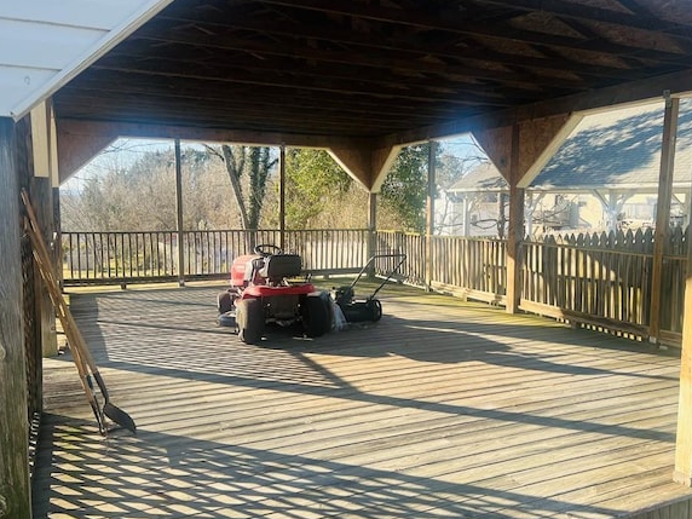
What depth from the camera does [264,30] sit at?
3.95 meters

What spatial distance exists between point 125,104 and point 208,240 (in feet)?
13.1

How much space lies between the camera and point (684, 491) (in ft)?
8.43

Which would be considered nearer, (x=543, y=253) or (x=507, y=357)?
(x=507, y=357)

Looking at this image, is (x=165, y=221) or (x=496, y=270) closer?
(x=496, y=270)

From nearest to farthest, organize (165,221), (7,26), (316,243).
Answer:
(7,26), (316,243), (165,221)

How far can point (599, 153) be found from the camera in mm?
14374

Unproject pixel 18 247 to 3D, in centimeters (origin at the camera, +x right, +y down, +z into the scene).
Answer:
(-99, -4, 165)

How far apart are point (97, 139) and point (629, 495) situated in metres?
8.52

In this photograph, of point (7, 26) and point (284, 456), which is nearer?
point (7, 26)

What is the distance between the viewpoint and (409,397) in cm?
388

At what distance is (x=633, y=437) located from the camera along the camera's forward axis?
126 inches

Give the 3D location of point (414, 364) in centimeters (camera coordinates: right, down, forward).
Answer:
(59, 91, 476)

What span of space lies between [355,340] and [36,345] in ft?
10.1

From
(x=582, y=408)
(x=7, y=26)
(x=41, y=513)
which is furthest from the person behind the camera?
(x=582, y=408)

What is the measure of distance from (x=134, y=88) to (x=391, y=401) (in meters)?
4.48

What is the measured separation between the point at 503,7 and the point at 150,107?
17.2 ft

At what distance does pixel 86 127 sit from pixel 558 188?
1106 cm

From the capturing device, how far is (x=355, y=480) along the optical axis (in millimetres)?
2631

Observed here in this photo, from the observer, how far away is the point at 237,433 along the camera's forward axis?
3.21 meters

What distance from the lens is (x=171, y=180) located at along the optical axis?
19869 millimetres

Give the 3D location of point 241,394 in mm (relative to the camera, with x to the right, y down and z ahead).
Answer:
(-748, 969, 3908)

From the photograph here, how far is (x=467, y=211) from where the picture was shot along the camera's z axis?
18.3 meters
